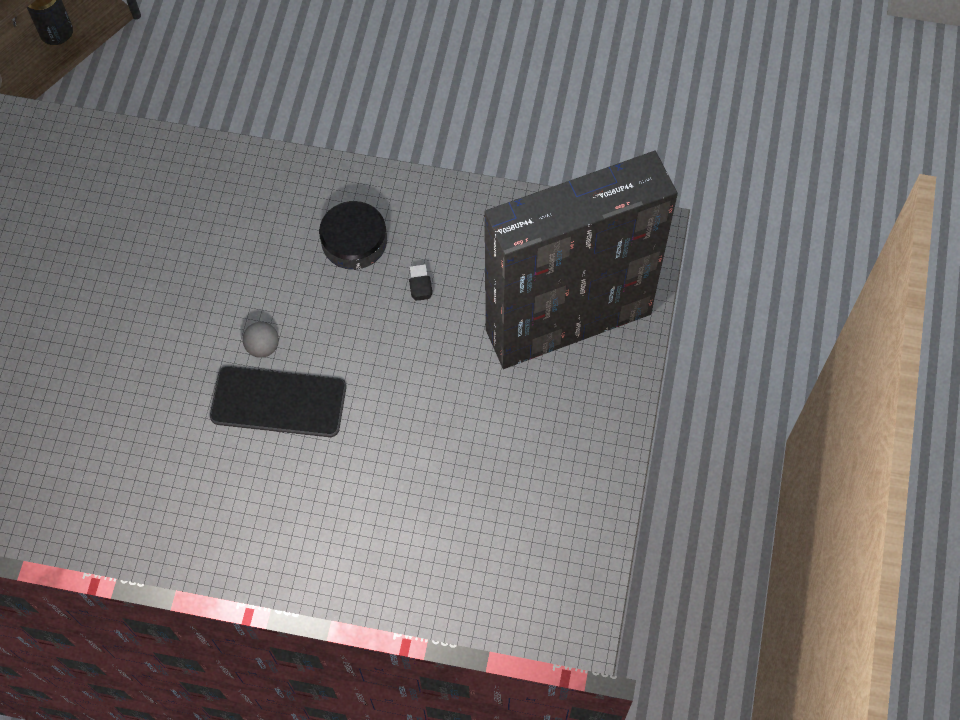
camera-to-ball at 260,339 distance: 187 centimetres
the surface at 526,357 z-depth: 189 centimetres
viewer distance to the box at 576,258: 169 centimetres
